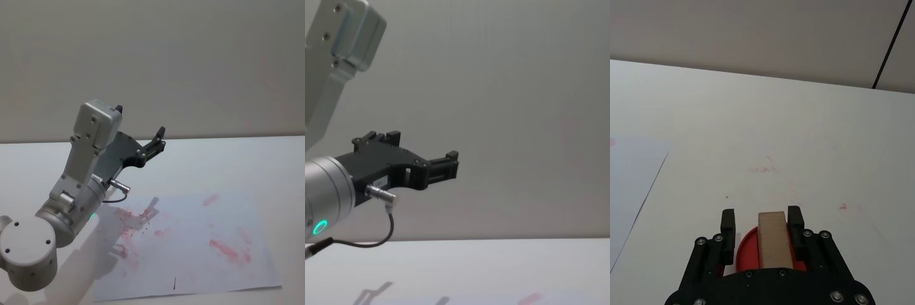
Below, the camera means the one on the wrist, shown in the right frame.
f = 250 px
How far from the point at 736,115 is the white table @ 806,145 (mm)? ~97 millimeters
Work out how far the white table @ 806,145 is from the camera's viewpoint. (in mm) ~293 millimeters
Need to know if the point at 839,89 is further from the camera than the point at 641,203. Yes
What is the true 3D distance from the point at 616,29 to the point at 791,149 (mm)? ~332 millimeters
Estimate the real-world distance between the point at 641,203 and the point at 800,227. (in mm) ~152 millimeters
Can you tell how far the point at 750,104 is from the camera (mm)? ~337 millimeters
